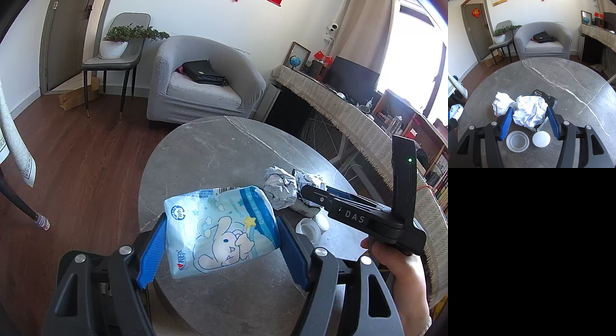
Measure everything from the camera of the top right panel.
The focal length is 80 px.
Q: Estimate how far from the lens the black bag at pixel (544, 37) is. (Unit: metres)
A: about 0.991 m
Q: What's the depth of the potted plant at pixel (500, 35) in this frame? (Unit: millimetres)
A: about 1012 mm
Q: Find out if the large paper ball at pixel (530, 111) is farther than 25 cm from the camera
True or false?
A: false
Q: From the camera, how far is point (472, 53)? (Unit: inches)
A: about 64.4 in
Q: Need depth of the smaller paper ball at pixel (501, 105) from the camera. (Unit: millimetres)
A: about 123 mm
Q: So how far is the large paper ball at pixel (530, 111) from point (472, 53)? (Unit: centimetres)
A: about 242.3 cm
